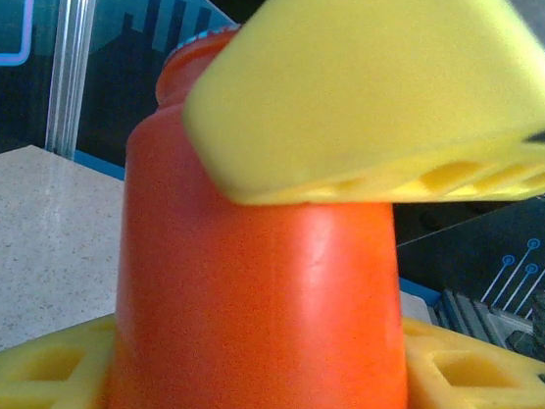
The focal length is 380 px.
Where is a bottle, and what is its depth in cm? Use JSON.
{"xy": [254, 300], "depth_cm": 4.9}
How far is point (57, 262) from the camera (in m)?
0.420
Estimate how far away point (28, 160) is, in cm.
60.8
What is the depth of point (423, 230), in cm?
11.5
